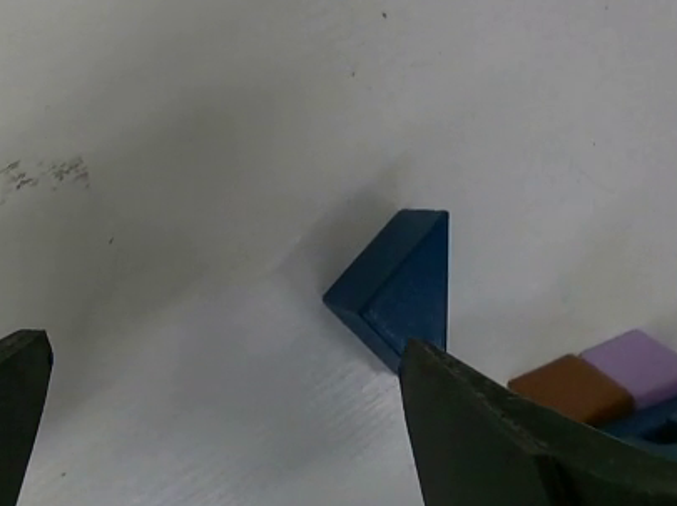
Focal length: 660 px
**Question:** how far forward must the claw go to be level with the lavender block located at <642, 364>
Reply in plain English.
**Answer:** The approach-axis offset between the TCP and the lavender block located at <642, 364> is 4.4 centimeters.

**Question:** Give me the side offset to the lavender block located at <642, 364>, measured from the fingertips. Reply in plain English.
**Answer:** The left-right offset of the lavender block located at <642, 364> with respect to the end effector is 14.8 centimeters right.

